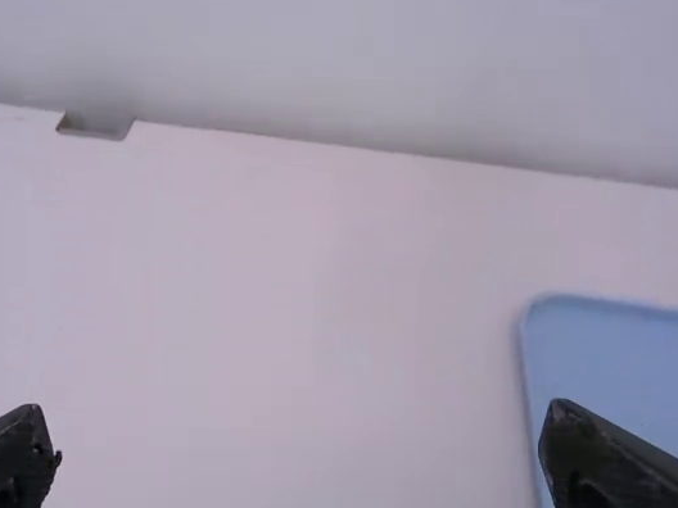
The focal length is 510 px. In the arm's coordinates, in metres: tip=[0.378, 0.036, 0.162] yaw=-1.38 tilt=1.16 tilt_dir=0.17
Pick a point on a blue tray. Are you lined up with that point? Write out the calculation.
Blue tray: pixel (625, 358)
Spot straight below the gripper: below the picture
Gap right in the picture ≈ 0.223 m
Gap up in the picture ≈ 0.120 m
Picture right, in the arm's axes = (cos(yaw), sin(yaw)) = (cos(-1.38), sin(-1.38)) = (0.190, -0.982)
Picture up, in the arm's axes = (-sin(yaw), cos(yaw)) = (0.982, 0.190)
Move = gap right × picture right + gap up × picture up = 0.223 × (0.190, -0.982) + 0.120 × (0.982, 0.190) = (0.160, -0.196) m
New position = tip + move = (0.378, 0.036) + (0.160, -0.196) = (0.538, -0.160) m
Length of the move = √(0.160² + (-0.196)²) = 0.253 m
Lined up (within 0.02 m)? 0.253 ≥ 0.02, so no
